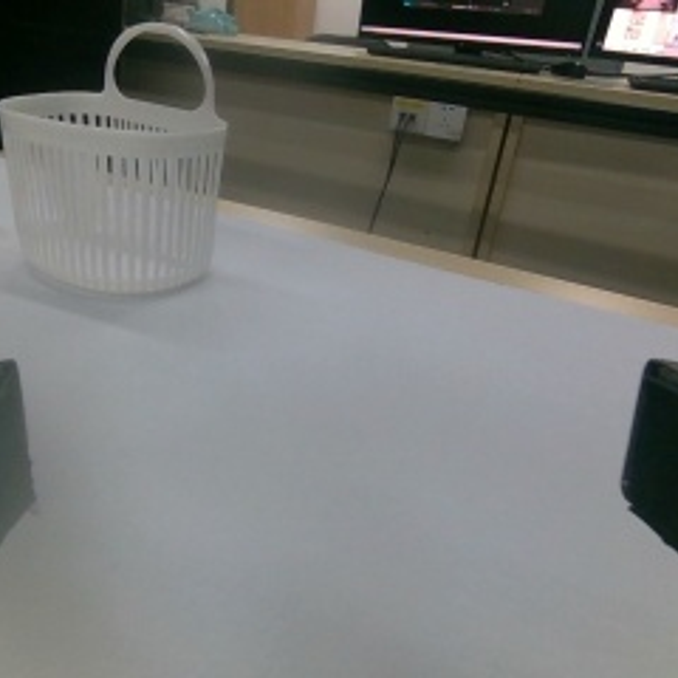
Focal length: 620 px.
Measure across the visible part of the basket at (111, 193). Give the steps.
Real size ~ 12.5 cm
Opposite edges: (11, 180), (225, 145)
Size in pixels = sqrt((225 - 11)**2 + (180 - 145)**2) = 217 px
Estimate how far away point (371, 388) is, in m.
0.29
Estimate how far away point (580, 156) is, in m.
1.35
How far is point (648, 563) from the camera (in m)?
0.21
